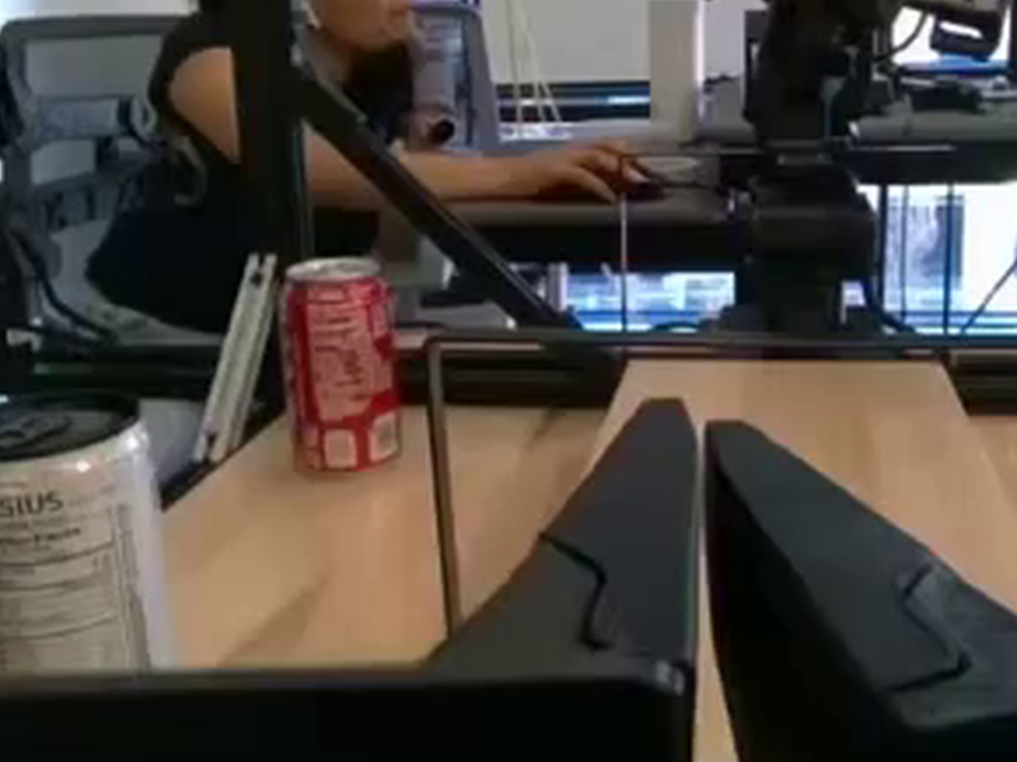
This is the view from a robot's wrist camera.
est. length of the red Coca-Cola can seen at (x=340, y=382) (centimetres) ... 12.3
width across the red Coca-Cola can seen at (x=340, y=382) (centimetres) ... 6.2
